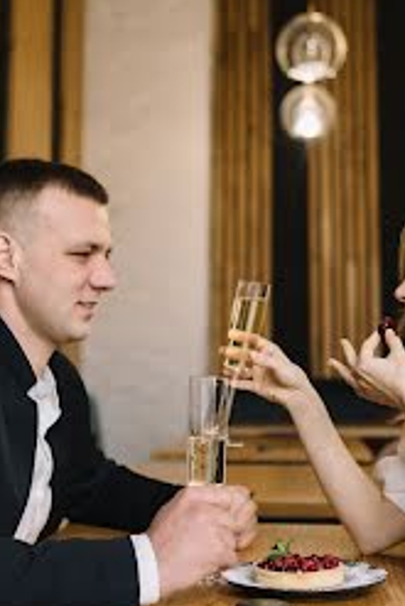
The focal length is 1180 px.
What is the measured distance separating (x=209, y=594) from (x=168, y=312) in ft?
18.2

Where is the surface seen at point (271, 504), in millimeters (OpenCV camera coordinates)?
(168, 490, 2882)

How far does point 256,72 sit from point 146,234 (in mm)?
1282

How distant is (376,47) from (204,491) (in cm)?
623

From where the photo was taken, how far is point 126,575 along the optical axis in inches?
59.1

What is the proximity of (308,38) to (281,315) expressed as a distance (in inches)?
94.5

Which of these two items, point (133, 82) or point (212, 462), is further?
point (133, 82)

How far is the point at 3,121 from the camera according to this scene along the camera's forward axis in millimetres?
5201

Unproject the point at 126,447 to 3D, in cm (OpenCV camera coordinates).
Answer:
(-46, 87, 716)

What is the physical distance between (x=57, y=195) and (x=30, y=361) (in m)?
0.27

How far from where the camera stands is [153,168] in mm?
7239

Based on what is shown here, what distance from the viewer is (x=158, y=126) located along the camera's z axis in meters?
7.25

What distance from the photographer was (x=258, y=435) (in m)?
5.61

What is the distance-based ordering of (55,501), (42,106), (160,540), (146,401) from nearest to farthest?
(160,540) → (55,501) → (42,106) → (146,401)

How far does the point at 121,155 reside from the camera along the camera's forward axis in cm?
723

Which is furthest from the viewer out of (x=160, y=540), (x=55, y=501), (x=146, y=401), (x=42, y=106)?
(x=146, y=401)

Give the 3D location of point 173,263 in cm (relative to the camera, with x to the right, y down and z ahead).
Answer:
(-18, -24, 723)

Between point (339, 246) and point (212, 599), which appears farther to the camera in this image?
point (339, 246)

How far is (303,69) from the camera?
5.35 meters

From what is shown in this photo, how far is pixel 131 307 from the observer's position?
23.6 feet

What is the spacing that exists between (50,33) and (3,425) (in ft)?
15.7

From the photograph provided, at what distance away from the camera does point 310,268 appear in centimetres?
739
